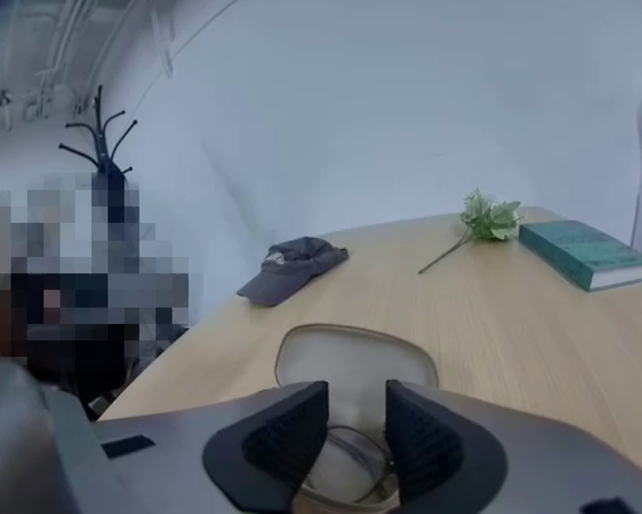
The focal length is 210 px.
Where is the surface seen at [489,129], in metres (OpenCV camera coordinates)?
(0.640, -0.530, 0.598)

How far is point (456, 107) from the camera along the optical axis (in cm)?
62.5

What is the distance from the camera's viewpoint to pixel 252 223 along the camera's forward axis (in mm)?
1253

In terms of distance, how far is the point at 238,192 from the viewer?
1206 mm

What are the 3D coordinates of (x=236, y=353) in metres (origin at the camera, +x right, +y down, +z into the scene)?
(-0.147, 0.160, 0.326)

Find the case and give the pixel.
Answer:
(355,349)

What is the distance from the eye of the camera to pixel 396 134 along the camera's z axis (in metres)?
0.77

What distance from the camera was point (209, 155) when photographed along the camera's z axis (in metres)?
1.19

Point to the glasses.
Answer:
(349, 462)

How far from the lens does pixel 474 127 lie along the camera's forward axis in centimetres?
62.4

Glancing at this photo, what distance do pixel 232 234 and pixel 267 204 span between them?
0.38 m

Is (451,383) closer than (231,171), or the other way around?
(451,383)

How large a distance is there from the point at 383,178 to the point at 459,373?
0.85 meters

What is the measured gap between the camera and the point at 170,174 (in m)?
1.42

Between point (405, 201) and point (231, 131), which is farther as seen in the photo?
point (231, 131)

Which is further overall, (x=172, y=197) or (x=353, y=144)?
(x=172, y=197)

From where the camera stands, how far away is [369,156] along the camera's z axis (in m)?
0.84

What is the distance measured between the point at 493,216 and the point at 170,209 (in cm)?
207.1

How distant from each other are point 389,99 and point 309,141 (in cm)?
40.0
